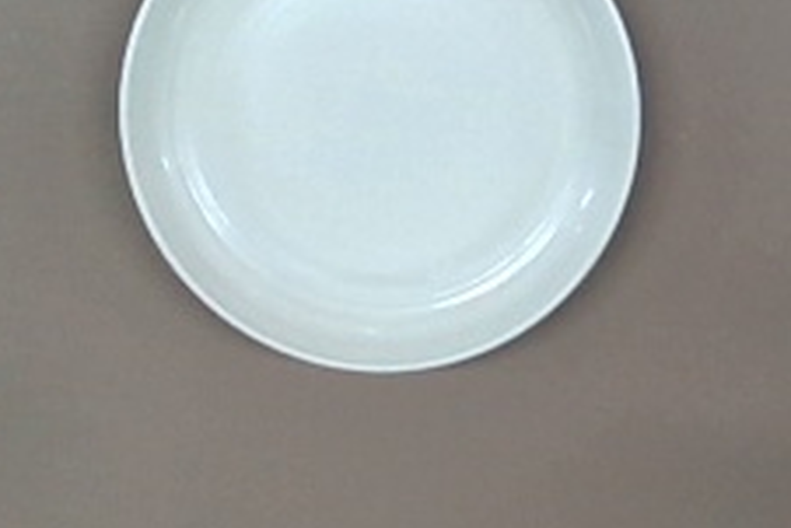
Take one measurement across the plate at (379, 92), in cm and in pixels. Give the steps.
Real size ≈ 20.0 cm
Edges: (120, 113), (638, 113)
Size in the image = 638 − 120 = 518 px
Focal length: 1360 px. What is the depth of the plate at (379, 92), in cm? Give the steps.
Distance from the camera = focal length × real size ÷ size in the image = 1360 × 20.0 ÷ 518 = 52.5 cm
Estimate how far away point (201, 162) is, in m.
0.539
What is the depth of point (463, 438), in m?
0.569
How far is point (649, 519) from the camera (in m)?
0.574
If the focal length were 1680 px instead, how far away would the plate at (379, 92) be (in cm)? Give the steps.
Distance from the camera = focal length × real size ÷ size in the image = 1680 × 20.0 ÷ 518 = 64.9 cm
